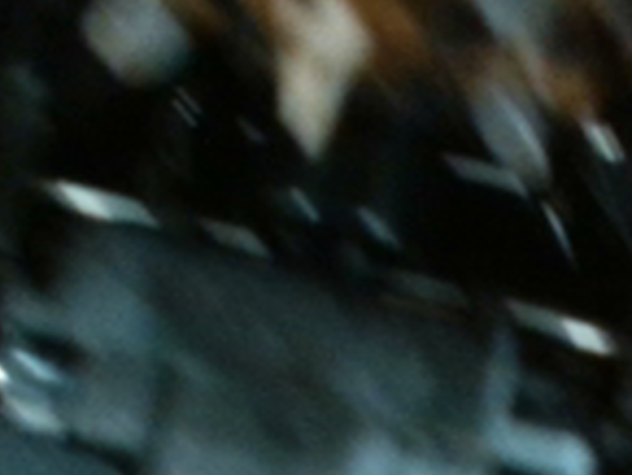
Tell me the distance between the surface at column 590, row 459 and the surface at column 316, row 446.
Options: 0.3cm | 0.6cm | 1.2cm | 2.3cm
2.3cm
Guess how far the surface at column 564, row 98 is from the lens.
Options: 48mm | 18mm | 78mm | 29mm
78mm
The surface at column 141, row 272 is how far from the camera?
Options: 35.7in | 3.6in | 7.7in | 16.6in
3.6in
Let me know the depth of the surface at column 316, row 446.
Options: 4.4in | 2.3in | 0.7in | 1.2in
4.4in
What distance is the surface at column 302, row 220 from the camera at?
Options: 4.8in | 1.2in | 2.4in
4.8in
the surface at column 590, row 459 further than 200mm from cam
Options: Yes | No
No
